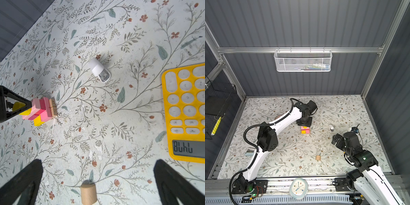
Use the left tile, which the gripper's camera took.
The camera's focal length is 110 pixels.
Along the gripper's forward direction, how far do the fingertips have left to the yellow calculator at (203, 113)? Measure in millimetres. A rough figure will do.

79 mm

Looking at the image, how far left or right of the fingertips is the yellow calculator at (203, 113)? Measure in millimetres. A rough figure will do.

156 mm right

